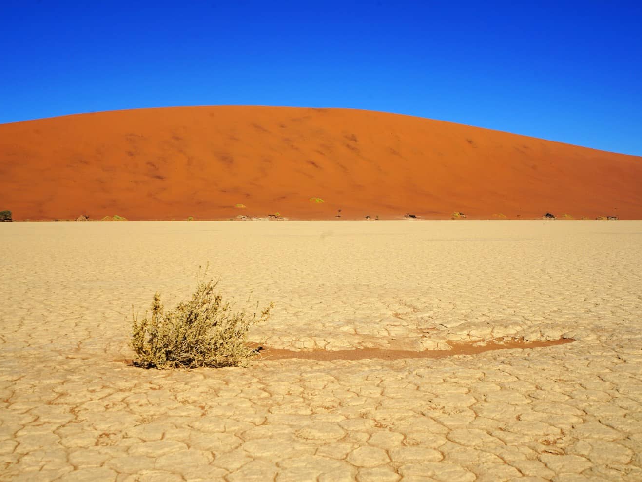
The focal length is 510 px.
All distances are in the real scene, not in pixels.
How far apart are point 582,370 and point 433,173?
41533 millimetres

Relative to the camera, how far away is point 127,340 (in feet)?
16.5

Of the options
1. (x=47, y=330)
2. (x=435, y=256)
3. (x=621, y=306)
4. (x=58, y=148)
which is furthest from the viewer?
(x=58, y=148)

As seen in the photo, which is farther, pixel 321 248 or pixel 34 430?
pixel 321 248

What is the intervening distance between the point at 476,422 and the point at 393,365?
49.4 inches

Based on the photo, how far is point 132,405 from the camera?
3375 mm

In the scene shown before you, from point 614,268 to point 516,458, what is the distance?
8.83 m

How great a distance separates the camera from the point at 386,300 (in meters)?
6.90

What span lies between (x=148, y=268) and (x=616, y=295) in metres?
8.15

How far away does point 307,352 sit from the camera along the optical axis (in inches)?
186

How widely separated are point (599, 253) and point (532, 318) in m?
8.38

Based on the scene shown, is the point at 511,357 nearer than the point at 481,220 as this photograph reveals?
Yes

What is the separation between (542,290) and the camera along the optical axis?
7.59m

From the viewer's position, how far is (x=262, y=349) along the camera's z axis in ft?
15.8

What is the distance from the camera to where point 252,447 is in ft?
9.16

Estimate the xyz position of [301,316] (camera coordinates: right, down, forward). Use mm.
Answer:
(-229, 875, 5957)

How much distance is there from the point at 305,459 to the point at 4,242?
15645 millimetres

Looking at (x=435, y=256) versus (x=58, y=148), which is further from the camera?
(x=58, y=148)

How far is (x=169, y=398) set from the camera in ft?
11.5

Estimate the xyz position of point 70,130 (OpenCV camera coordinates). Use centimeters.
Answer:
(-2214, -975, 4643)

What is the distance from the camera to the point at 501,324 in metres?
5.55

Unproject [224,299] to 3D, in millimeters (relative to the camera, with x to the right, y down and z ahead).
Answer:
(-1298, 791, 6990)

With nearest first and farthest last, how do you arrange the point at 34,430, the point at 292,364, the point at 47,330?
1. the point at 34,430
2. the point at 292,364
3. the point at 47,330
